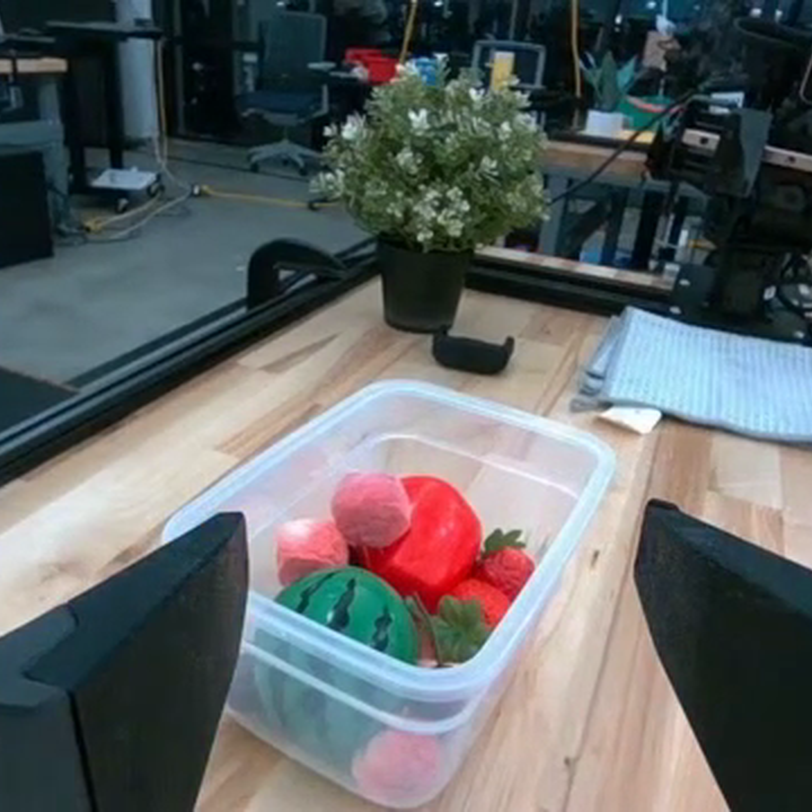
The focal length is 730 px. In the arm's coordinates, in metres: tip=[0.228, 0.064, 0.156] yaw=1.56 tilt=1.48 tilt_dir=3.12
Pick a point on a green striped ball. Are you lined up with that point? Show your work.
Green striped ball: at (346, 610)
Spot straight below the gripper: below the image
Offset right in the image: about -0.009 m
Offset up in the image: about 0.108 m
Image right, in the arm's axes = (cos(yaw), sin(yaw)) = (cos(1.56), sin(1.56)) = (0.011, 1.000)
Image up, in the arm's axes = (-sin(yaw), cos(yaw)) = (-1.000, 0.011)
Move = offset right * image right + offset up * image up = -0.009 * (0.011, 1.000) + 0.108 * (-1.000, 0.011) = (-0.108, -0.008) m
New position = tip + move = (0.228, 0.064) + (-0.108, -0.008) = (0.120, 0.056) m
Length of the move = sqrt((-0.108)^2 + (-0.008)^2) = 0.108 m
Lined up (within 0.02 m)? 0.108 >= 0.02, so no
